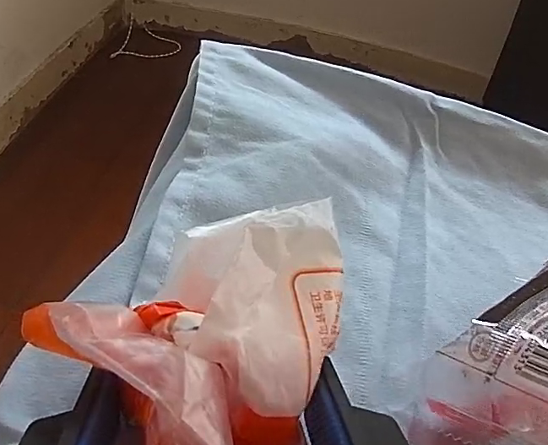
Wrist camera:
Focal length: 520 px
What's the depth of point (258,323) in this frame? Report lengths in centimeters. 10.3 centimetres
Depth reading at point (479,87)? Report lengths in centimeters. 123.8 centimetres
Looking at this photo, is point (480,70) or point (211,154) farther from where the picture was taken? point (480,70)
